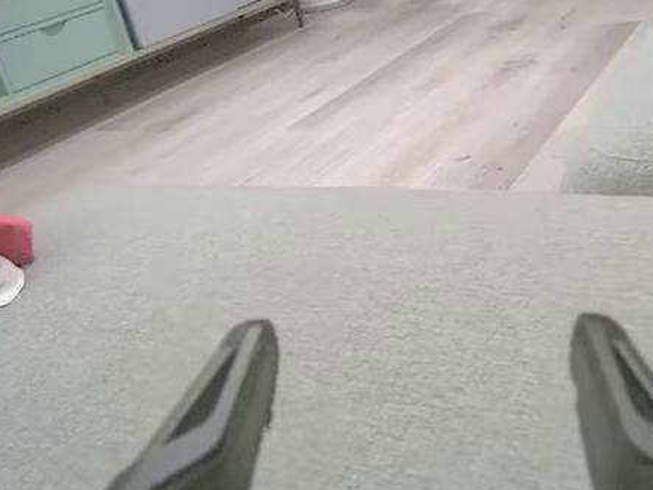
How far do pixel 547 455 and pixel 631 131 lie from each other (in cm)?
42.2

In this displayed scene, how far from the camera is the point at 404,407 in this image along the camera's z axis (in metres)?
0.272

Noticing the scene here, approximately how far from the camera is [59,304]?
438 mm

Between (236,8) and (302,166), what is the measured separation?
4.579 ft

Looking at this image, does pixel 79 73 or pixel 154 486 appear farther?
pixel 79 73

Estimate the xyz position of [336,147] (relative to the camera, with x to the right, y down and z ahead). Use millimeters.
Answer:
(28, -228, 1737)

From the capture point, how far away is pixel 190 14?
8.702 feet

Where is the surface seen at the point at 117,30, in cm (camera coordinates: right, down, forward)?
(-64.8, -67.2, 242.0)

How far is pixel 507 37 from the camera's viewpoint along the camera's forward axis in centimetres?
233.0

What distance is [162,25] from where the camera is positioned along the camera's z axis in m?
2.554

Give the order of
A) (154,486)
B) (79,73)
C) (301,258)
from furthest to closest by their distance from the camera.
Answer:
(79,73) > (301,258) > (154,486)

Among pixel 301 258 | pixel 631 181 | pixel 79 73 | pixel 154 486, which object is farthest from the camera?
pixel 79 73

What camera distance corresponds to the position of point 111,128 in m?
2.341

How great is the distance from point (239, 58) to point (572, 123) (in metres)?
1.627

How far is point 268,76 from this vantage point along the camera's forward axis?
249.8cm

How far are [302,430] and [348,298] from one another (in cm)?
9.4

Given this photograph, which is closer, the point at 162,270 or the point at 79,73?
the point at 162,270

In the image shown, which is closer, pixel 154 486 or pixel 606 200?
pixel 154 486

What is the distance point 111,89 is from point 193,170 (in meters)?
1.169

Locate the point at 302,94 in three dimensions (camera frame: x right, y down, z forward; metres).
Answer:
(-0.066, -0.451, 2.237)

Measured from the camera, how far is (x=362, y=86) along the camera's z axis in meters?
2.163

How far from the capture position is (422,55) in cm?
234.1

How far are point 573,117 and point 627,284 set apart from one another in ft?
4.482
